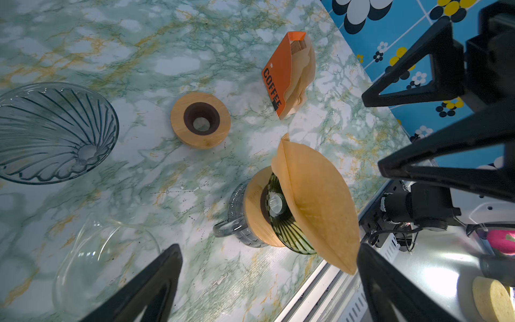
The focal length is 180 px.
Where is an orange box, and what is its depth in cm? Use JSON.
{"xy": [288, 70], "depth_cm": 34.8}
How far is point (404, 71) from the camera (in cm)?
16.3
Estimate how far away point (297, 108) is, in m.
0.43
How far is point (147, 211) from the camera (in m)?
0.27
